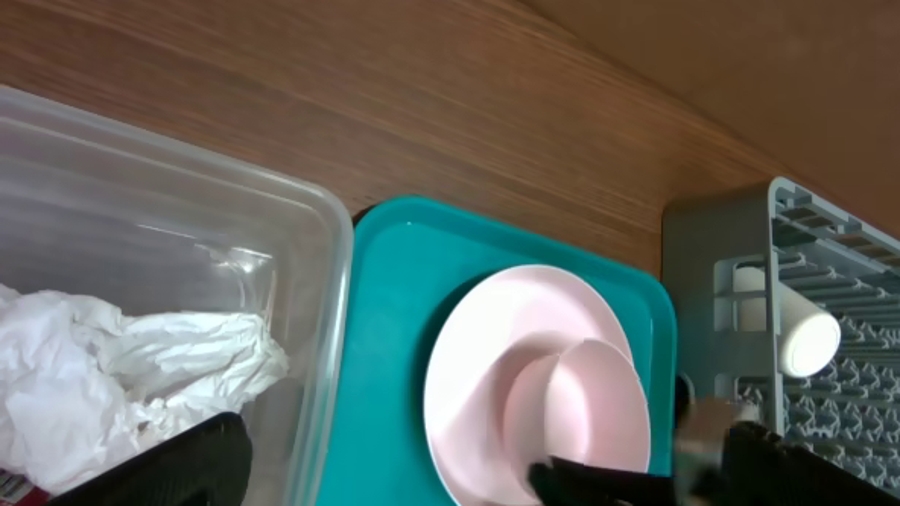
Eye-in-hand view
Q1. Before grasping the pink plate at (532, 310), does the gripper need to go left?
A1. no

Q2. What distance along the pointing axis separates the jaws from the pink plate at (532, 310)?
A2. 0.252 metres

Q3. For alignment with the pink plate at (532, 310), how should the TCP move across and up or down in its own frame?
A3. right 0.034 metres, down 0.124 metres

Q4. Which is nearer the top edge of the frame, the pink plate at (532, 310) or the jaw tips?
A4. the pink plate at (532, 310)

